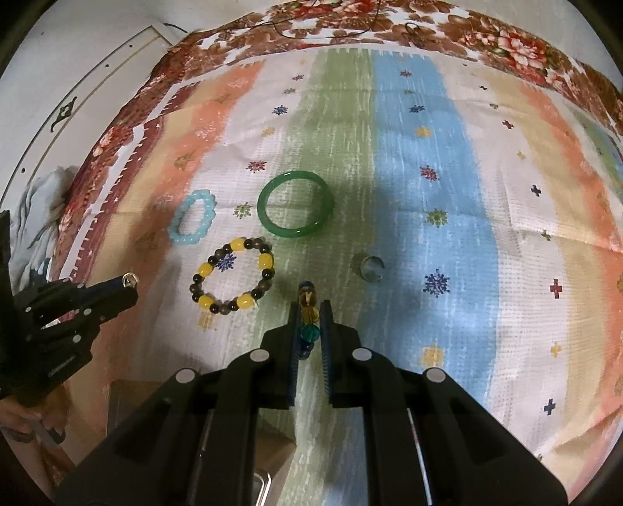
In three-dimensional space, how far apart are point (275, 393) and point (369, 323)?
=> They're about 0.122m apart.
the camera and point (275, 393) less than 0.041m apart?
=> No
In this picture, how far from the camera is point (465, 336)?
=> I'd estimate 0.151m.
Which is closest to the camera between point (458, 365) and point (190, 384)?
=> Point (190, 384) is the nearer one.
